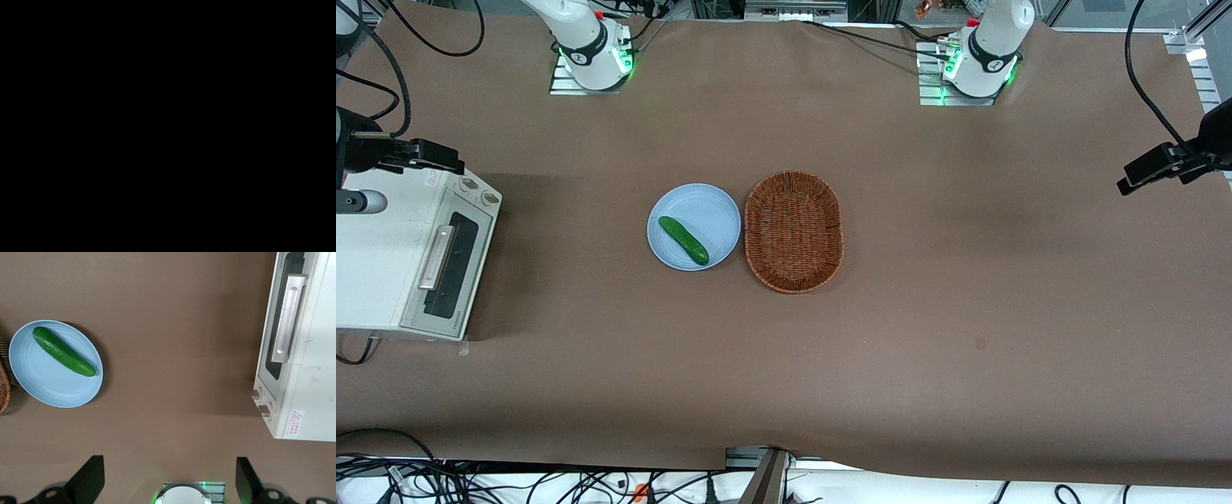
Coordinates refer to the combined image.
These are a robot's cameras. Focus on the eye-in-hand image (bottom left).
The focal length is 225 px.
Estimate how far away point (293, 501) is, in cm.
9.7
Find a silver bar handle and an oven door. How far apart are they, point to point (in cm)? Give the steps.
Silver bar handle: at (288, 317), depth: about 34.0 cm
Oven door: at (283, 327), depth: about 34.6 cm
Gap across the image: about 1.5 cm
Depth gap = 34.6 - 34.0 = 0.6 cm
Total distance = sqrt(gap across the image^2 + depth gap^2) = sqrt(1.5^2 + 0.6^2) = 1.6 cm
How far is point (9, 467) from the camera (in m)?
0.70
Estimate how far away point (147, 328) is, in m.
0.53
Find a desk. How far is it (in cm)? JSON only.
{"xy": [174, 327], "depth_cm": 53.2}
